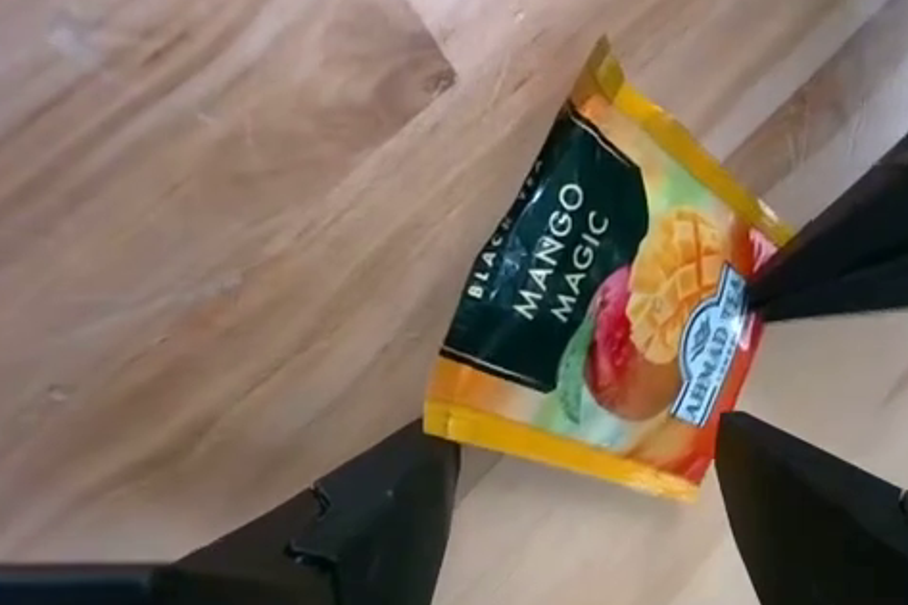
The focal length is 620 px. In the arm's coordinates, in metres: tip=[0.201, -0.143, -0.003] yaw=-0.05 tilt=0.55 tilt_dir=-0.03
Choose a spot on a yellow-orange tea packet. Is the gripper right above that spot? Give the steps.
Yellow-orange tea packet: pixel (592, 289)
Going straight down, the gripper lands at: (588, 435)
Gap right in the image ≈ 0.001 m
Gap up in the image ≈ 0.027 m
Image right, in the arm's axes = (cos(yaw), sin(yaw)) = (cos(-0.05), sin(-0.05)) = (0.999, -0.050)
Image up, in the arm's axes = (-sin(yaw), cos(yaw)) = (0.050, 0.999)
Move = gap right · image right + gap up · image up = 0.001 · (0.999, -0.050) + 0.027 · (0.050, 0.999) = (0.002, 0.027) m
Goal = tip + move = (0.201, -0.143) + (0.002, 0.027) = (0.203, -0.116) m
Distance to move = √(0.002² + 0.027²) = 0.027 m
Lined up (within 0.02 m)? 0.027 ≥ 0.02, so no
